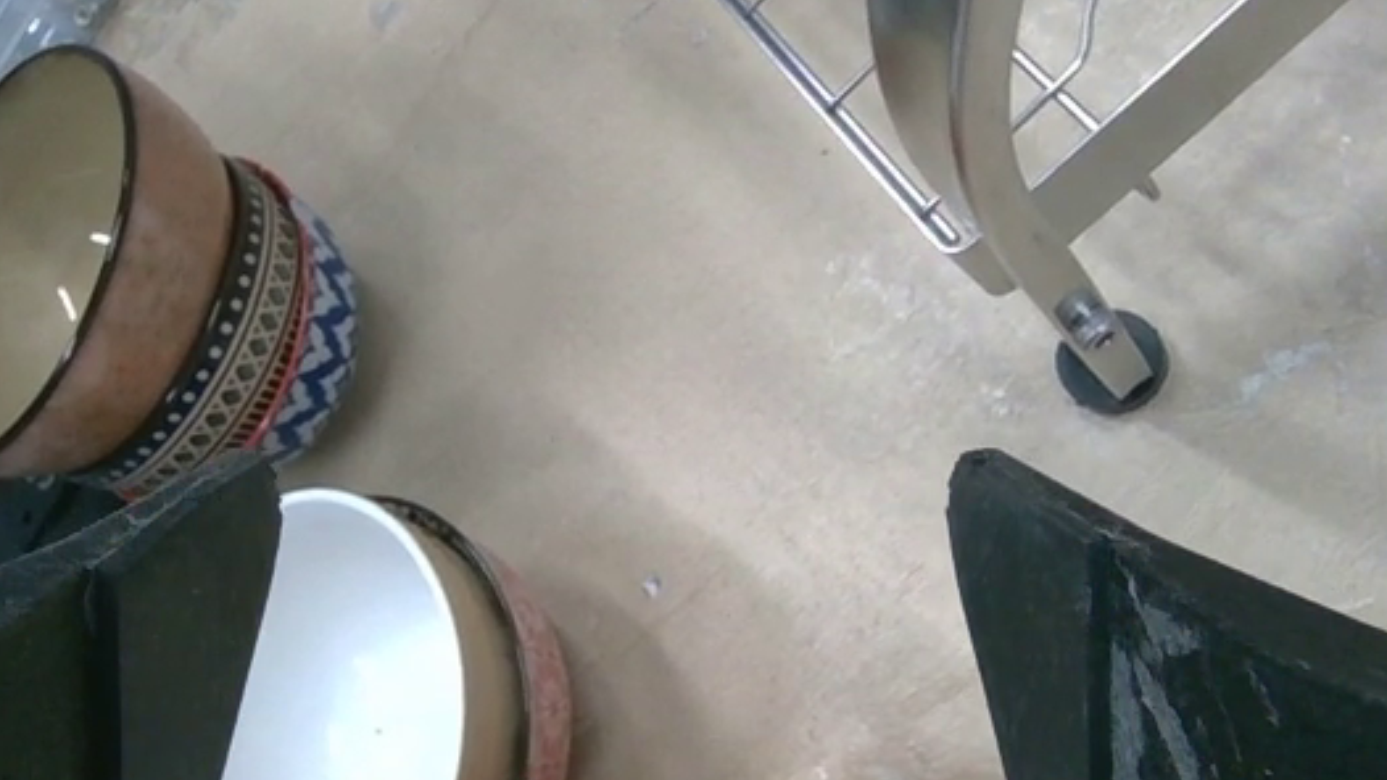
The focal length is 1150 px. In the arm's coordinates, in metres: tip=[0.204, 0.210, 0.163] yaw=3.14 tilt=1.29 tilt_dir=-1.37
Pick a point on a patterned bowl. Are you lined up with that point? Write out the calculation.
Patterned bowl: pixel (228, 386)
Spot straight below the gripper: (986, 592)
Gap right in the image ≈ -0.188 m
Gap up in the image ≈ 0.065 m
Image right, in the arm's axes = (cos(yaw), sin(yaw)) = (cos(3.14), sin(3.14)) = (-1.000, 0.002)
Image up, in the arm's axes = (-sin(yaw), cos(yaw)) = (-0.002, -1.000)
Move = gap right × image right + gap up × image up = -0.188 × (-1.000, 0.002) + 0.065 × (-0.002, -1.000) = (0.188, -0.065) m
Target = tip + move = (0.204, 0.210) + (0.188, -0.065) = (0.392, 0.145) m
Length of the move = √(0.188² + (-0.065)²) = 0.199 m
Lined up (within 0.02 m)? 0.199 ≥ 0.02, so no
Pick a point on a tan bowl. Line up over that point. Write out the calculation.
Tan bowl: pixel (72, 235)
Spot straight below the gripper: (986, 592)
Gap right in the image ≈ -0.248 m
Gap up in the image ≈ 0.120 m
Image right, in the arm's axes = (cos(yaw), sin(yaw)) = (cos(3.14), sin(3.14)) = (-1.000, 0.002)
Image up, in the arm's axes = (-sin(yaw), cos(yaw)) = (-0.002, -1.000)
Move = gap right × image right + gap up × image up = -0.248 × (-1.000, 0.002) + 0.120 × (-0.002, -1.000) = (0.248, -0.120) m
Target = tip + move = (0.204, 0.210) + (0.248, -0.120) = (0.452, 0.090) m
Length of the move = √(0.248² + (-0.120)²) = 0.276 m
Lined up already (within 0.02 m)? 0.276 ≥ 0.02, so no
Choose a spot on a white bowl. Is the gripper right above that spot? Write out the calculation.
White bowl: pixel (375, 741)
Spot straight below the gripper: (986, 592)
Gap right in the image ≈ -0.168 m
Gap up in the image ≈ -0.032 m
Image right, in the arm's axes = (cos(yaw), sin(yaw)) = (cos(3.14), sin(3.14)) = (-1.000, 0.002)
Image up, in the arm's axes = (-sin(yaw), cos(yaw)) = (-0.002, -1.000)
Move = gap right × image right + gap up × image up = -0.168 × (-1.000, 0.002) + (-0.032) × (-0.002, -1.000) = (0.168, 0.032) m
Target = tip + move = (0.204, 0.210) + (0.168, 0.032) = (0.372, 0.242) m
Length of the move = √(0.168² + 0.032²) = 0.171 m
Lined up (within 0.02 m)? 0.171 ≥ 0.02, so no
